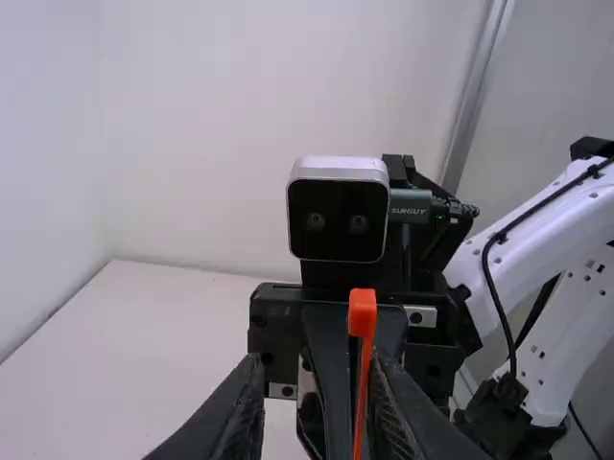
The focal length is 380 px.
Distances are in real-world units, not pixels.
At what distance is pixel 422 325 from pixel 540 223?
19.2 centimetres

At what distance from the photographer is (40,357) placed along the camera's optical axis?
0.606 metres

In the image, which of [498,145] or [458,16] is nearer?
[458,16]

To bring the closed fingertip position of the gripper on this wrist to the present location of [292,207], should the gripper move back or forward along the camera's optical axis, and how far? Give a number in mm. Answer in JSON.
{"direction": "forward", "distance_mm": 63}

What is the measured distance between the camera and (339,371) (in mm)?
135

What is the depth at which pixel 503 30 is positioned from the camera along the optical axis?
0.752m

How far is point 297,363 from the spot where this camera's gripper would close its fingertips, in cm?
9.5

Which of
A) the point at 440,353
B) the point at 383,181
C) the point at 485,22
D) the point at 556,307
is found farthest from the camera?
the point at 485,22

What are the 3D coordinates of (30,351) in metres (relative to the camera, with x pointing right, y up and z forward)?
(-0.474, -0.196, 0.616)

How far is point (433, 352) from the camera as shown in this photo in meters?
0.183

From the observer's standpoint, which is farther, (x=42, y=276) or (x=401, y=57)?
(x=401, y=57)

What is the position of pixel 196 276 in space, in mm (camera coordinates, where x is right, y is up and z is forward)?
(-297, -107, 932)

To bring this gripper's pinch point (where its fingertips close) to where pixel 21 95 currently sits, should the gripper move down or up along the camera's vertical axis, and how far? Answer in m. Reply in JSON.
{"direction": "up", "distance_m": 0.250}

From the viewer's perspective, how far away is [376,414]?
0.269 feet

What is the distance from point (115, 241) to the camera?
3.065 ft

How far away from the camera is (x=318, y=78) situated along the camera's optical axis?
2.652 feet

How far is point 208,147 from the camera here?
854 millimetres

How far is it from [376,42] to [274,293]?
759mm

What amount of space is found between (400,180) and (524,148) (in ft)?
2.688

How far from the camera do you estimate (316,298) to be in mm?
177

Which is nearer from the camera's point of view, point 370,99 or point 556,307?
point 556,307

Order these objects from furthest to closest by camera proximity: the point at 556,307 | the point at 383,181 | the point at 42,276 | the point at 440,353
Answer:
the point at 42,276 → the point at 556,307 → the point at 440,353 → the point at 383,181

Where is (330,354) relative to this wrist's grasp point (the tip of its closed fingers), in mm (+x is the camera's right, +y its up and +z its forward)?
(5, -12, 48)

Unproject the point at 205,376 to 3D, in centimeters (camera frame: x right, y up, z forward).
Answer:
(-18.4, -24.0, 62.7)

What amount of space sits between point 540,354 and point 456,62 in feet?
2.141

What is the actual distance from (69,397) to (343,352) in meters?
0.583

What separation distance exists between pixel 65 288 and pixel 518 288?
0.826 meters
